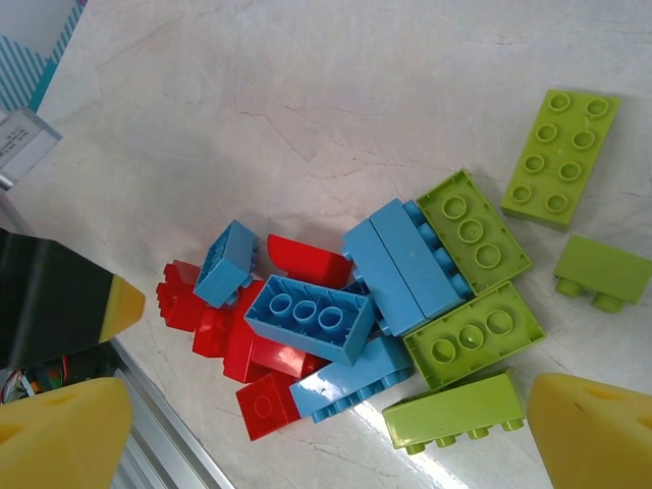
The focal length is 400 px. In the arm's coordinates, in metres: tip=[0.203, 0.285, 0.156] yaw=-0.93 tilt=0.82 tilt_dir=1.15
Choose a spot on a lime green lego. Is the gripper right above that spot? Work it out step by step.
Lime green lego: pixel (574, 121)
Where the gripper would land: (447, 365)
Offset right in the image ≈ 0.072 m
Offset up in the image ≈ 0.115 m
Image right, in the arm's axes = (cos(yaw), sin(yaw)) = (cos(-0.93), sin(-0.93)) = (0.598, -0.802)
Image up, in the arm's axes = (-sin(yaw), cos(yaw)) = (0.802, 0.598)
Move = offset right × image right + offset up × image up = 0.072 × (0.598, -0.802) + 0.115 × (0.802, 0.598) = (0.135, 0.011) m
Target = tip + move = (0.203, 0.285) + (0.135, 0.011) = (0.338, 0.296) m
Length of the move = √(0.135² + 0.011²) = 0.135 m
Lined up (within 0.02 m)? 0.135 ≥ 0.02, so no
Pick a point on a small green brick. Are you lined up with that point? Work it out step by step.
Small green brick: pixel (612, 272)
Where the gripper would land: (447, 365)
Offset right in the image ≈ 0.074 m
Offset up in the image ≈ 0.039 m
Image right, in the arm's axes = (cos(yaw), sin(yaw)) = (cos(-0.93), sin(-0.93)) = (0.598, -0.802)
Image up, in the arm's axes = (-sin(yaw), cos(yaw)) = (0.802, 0.598)
Move = offset right × image right + offset up × image up = 0.074 × (0.598, -0.802) + 0.039 × (0.802, 0.598) = (0.076, -0.036) m
Target = tip + move = (0.203, 0.285) + (0.076, -0.036) = (0.279, 0.249) m
Length of the move = √(0.076² + (-0.036)²) = 0.084 m
Lined up (within 0.02 m)? 0.084 ≥ 0.02, so no
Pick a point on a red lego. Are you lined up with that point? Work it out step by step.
Red lego: pixel (266, 401)
Where the gripper would land: (447, 365)
Offset right in the image ≈ -0.108 m
Offset up in the image ≈ -0.023 m
Image right, in the arm's axes = (cos(yaw), sin(yaw)) = (cos(-0.93), sin(-0.93)) = (0.598, -0.802)
Image up, in the arm's axes = (-sin(yaw), cos(yaw)) = (0.802, 0.598)
Move = offset right × image right + offset up × image up = -0.108 × (0.598, -0.802) + (-0.023) × (0.802, 0.598) = (-0.083, 0.073) m
Target = tip + move = (0.203, 0.285) + (-0.083, 0.073) = (0.120, 0.358) m
Length of the move = √((-0.083)² + 0.073²) = 0.111 m
Lined up (within 0.02 m)? 0.111 ≥ 0.02, so no
